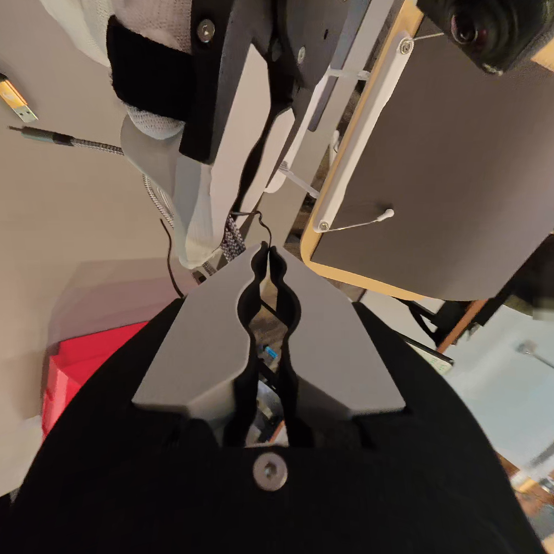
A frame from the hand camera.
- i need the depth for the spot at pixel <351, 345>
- 80mm
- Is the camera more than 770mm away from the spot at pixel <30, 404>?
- no
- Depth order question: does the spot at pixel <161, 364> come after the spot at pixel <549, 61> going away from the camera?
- no
